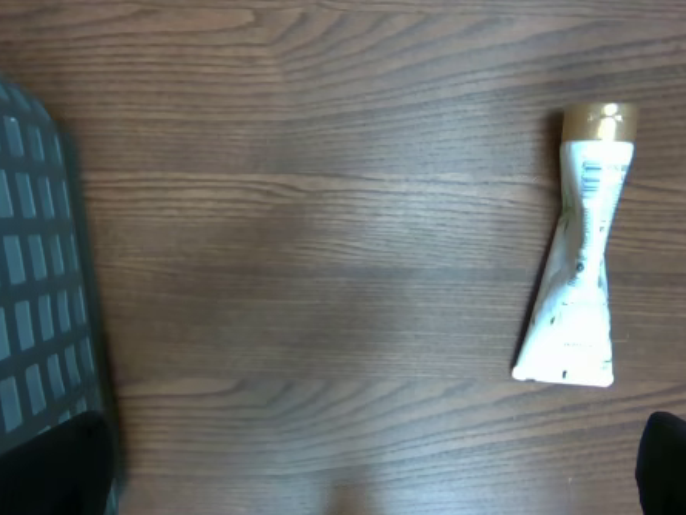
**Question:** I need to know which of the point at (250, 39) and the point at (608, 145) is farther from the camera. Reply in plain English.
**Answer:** Probably the point at (250, 39).

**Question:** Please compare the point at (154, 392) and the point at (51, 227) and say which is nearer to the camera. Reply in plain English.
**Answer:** the point at (51, 227)

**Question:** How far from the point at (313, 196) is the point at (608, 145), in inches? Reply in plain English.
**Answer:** That's roughly 8.3 inches.

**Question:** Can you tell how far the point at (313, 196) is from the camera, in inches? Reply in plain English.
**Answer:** I'd say 15.4 inches.

